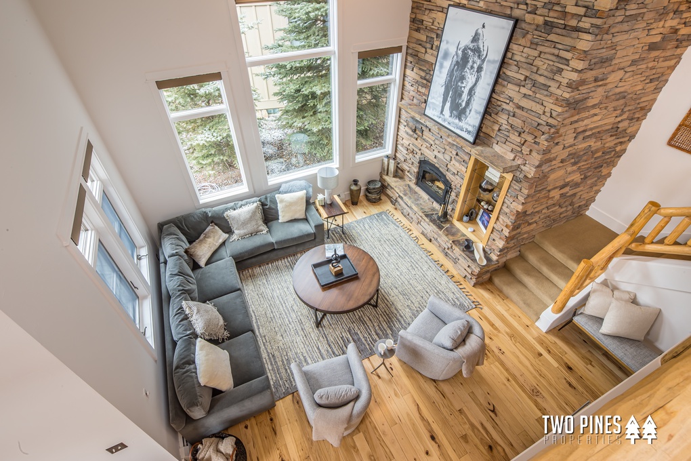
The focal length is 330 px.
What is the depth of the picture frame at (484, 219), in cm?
483.6
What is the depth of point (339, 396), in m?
2.80
